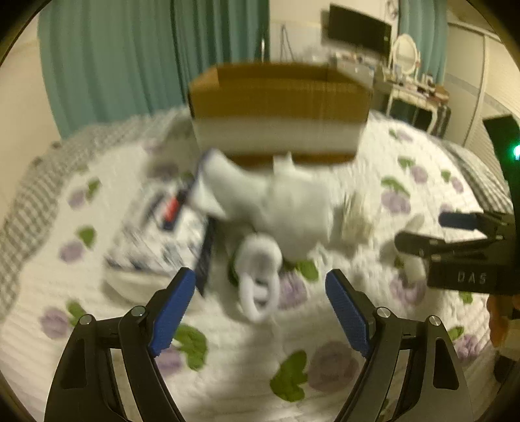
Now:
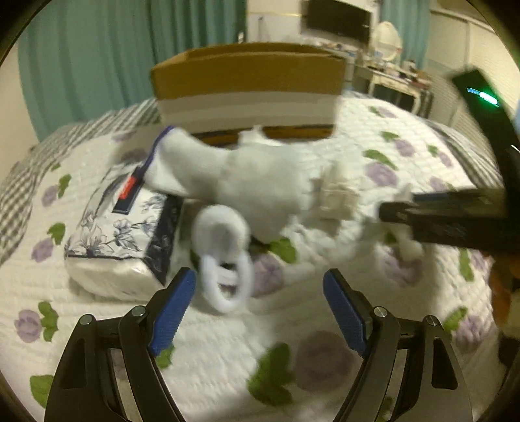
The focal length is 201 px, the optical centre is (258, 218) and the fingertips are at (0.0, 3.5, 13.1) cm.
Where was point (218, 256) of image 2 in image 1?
[254, 275]
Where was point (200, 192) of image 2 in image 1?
[238, 216]
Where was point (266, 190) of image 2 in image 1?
[298, 219]
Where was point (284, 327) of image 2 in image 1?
[303, 336]
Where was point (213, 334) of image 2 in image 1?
[244, 340]
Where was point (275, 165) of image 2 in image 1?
[307, 198]
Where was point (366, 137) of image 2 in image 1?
[384, 164]
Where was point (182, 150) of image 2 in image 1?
[225, 178]
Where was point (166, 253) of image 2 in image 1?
[206, 268]
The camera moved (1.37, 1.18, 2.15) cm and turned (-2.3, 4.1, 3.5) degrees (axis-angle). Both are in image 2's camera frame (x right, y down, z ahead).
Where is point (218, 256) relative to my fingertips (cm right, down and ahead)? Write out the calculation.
In image 1: (254, 275)
Lens distortion: small
Without the rotation = (254, 275) rotated by (2.3, -4.1, -3.5) degrees = (243, 267)
Shift in x = 243 - 218 = 25 px
Pixels from centre = 243 - 258 = -15 px
Depth = (focal length * move right - pixels from centre * move ahead) / shift = (201 * 1.37 - (-15) * 2.15) / 25 = (275.37 - (-32.25)) / 25 = 307.62 / 25 = 12.3 cm
Right of the camera = (x - centre x) * depth / focal length = (218 - 258) * 12.3 / 201 = -2.4 cm
Down from the camera = (y - centre y) * depth / focal length = (256 - 218) * 12.3 / 201 = 2.3 cm
Offset = (right, down, depth) - fingertips = (-2.4, 2.3, 12.3) - (0.0, 3.5, 13.1) = (-2.4, -1.2, -0.8) cm
Is that point where the fingertips would close? maybe
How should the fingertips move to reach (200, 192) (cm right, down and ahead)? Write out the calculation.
In image 1: (238, 216)
Lens distortion: too large to triangulate
Depth: about 13.5 cm
Right of the camera: about -4.1 cm
Down from the camera: about -1.8 cm
Offset = (right, down, depth) - fingertips = (-4.1, -1.8, 13.5) - (0.0, 3.5, 13.1) = (-4.1, -5.3, 0.4) cm
Is that point where the fingertips would close? no
